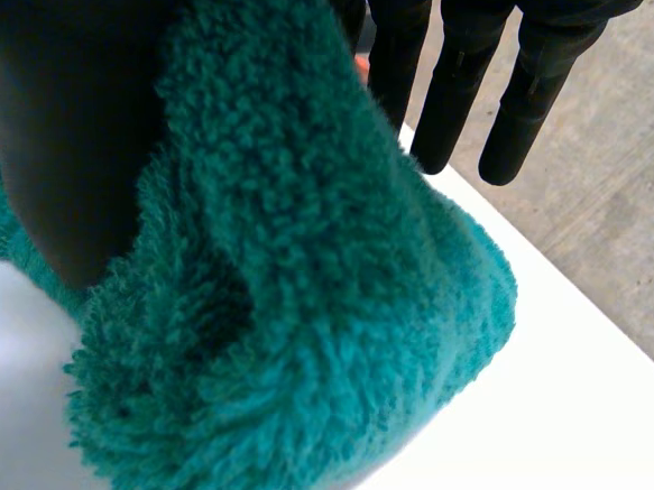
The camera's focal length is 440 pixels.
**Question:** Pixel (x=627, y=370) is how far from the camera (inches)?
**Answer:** approximately 15.8 inches

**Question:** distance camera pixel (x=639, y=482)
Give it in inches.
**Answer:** approximately 8.9 inches

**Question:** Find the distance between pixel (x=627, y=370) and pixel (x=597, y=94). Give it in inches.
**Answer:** approximately 15.1 inches

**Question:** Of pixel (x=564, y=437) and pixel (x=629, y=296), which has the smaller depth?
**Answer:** pixel (x=564, y=437)

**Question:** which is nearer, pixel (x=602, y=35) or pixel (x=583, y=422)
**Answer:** pixel (x=583, y=422)

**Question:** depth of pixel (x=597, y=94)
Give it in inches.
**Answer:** approximately 23.4 inches

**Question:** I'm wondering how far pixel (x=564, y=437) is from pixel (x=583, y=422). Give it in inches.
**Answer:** approximately 1.5 inches

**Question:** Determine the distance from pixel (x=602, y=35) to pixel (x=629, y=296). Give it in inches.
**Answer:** approximately 13.8 inches

